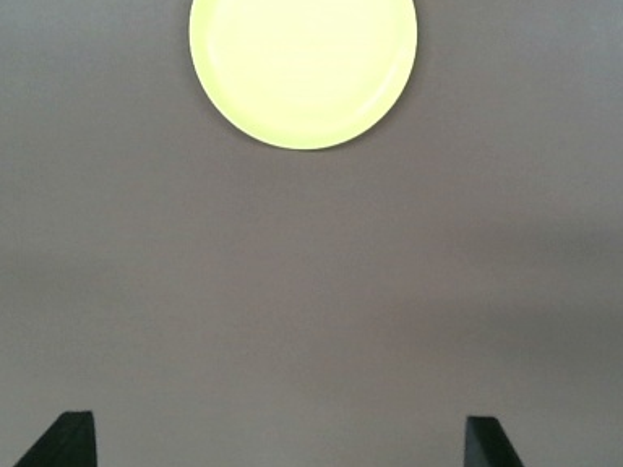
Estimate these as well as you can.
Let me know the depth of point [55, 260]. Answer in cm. 58.6
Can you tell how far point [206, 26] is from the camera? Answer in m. 0.513
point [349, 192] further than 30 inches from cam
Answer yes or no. No
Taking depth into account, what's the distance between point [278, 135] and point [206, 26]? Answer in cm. 10.7
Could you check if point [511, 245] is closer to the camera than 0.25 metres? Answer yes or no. No
